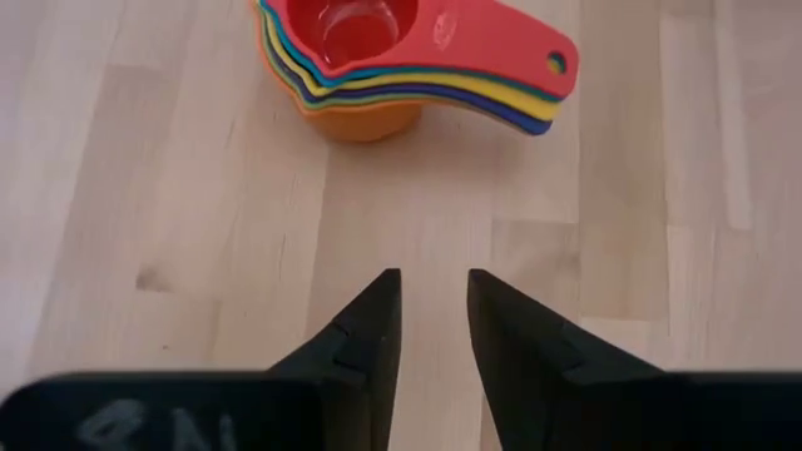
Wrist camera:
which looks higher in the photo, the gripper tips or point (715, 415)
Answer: the gripper tips
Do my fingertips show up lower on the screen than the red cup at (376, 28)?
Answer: yes
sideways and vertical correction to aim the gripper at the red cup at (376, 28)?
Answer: left 0.9 inches and up 3.0 inches
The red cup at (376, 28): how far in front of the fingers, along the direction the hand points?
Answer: 4.6 inches
